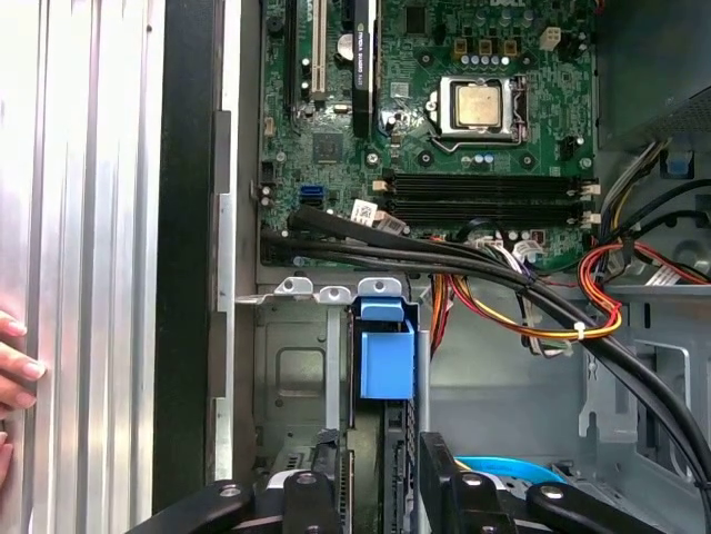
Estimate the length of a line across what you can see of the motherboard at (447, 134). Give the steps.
Real size ≈ 24.5 cm
Endpoints: (261, 134), (593, 134)
Apparent size = 593 - 261 = 332 px
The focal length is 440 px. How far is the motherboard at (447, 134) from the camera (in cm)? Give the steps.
Distance = focal length × real size / apparent size = 440 × 24.5 / 332 = 32.5 cm
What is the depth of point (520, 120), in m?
0.319
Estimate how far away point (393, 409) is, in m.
0.178
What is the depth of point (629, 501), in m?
0.281
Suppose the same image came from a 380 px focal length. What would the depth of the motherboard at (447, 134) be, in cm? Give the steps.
Distance = focal length × real size / apparent size = 380 × 24.5 / 332 = 28.0 cm
